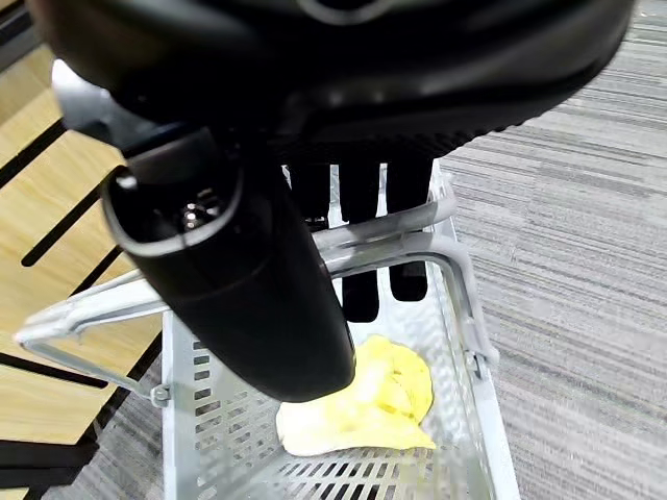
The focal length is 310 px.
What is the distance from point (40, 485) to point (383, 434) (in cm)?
59.6

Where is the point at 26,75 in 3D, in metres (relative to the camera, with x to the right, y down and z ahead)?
(-0.350, -0.211, 0.352)

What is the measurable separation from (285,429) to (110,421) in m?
0.484

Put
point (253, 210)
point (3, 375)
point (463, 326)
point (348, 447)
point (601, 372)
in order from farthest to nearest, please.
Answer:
point (601, 372) → point (3, 375) → point (348, 447) → point (463, 326) → point (253, 210)

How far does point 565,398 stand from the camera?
53.4cm

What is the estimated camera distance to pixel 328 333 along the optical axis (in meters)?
0.075

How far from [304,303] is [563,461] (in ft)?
2.099

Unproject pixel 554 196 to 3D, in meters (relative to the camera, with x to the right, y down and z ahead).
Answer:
(0.535, -0.153, 0.756)

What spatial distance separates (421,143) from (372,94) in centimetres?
2.6

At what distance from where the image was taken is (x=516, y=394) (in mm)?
551

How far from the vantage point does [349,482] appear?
0.283 meters

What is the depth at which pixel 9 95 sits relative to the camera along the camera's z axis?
34.5 cm

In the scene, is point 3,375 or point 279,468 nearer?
point 279,468

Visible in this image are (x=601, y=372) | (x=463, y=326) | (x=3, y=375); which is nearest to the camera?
(x=463, y=326)

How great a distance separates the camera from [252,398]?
1.129ft

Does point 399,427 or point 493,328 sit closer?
point 399,427

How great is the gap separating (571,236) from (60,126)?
0.931m

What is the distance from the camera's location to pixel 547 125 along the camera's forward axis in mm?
881

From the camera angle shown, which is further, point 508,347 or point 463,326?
point 508,347

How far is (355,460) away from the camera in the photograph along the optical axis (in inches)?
12.21

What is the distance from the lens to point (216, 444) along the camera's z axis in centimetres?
29.6

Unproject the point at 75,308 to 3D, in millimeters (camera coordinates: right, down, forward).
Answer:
(-109, 21, 133)

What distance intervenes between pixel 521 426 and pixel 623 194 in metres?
0.596
